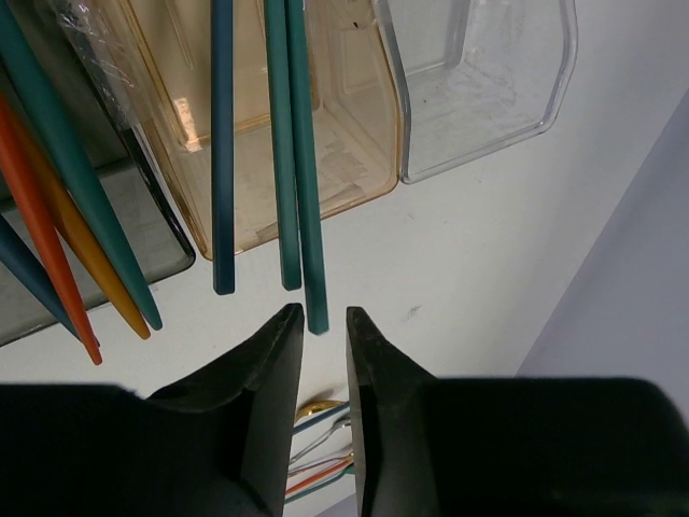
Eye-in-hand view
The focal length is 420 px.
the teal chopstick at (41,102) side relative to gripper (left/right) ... Left.
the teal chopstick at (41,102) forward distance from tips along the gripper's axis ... 19 mm.
